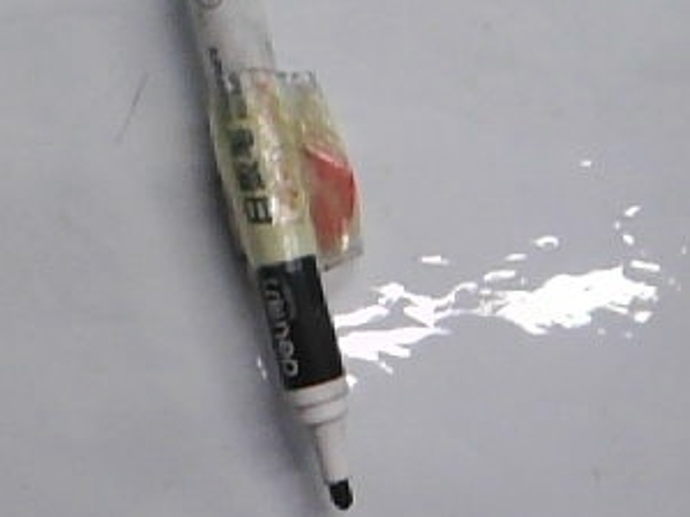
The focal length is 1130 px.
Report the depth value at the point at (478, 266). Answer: 27.3 cm
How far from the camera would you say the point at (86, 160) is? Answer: 26.5 cm
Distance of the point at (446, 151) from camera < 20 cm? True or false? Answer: False
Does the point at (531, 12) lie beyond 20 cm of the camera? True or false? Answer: True
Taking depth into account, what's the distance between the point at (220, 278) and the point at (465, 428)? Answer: 6.9 cm
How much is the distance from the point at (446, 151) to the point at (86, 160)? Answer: 8.4 cm
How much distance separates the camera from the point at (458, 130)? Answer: 27.3 cm
